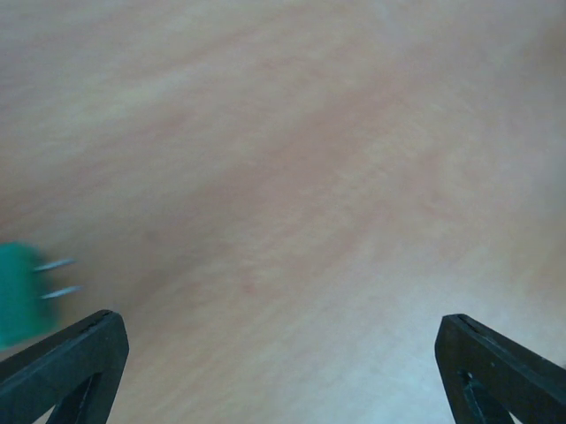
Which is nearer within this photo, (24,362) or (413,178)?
(24,362)

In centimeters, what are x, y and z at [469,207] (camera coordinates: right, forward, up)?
(12.6, 22.9, 0.2)

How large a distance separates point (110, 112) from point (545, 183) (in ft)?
0.968

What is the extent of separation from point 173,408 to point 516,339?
0.671 ft

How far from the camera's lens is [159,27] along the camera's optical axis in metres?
0.208

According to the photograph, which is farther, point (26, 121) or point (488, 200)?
point (488, 200)

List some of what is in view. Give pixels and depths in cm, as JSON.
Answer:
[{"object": "green plug", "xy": [19, 296], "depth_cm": 14.4}]

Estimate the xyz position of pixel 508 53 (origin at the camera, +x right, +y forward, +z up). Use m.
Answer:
(0.184, 0.275, 0.125)

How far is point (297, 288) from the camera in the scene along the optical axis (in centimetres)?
18.9

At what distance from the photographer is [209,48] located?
0.213 metres

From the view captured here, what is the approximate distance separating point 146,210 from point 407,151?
16.6 centimetres

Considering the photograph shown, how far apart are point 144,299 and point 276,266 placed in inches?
2.71

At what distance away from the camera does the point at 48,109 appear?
18.1cm

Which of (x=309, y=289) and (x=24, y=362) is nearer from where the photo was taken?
(x=24, y=362)

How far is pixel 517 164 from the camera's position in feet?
0.816

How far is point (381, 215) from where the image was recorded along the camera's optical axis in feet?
0.697

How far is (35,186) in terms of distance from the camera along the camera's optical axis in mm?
171

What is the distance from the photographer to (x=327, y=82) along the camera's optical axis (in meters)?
0.227
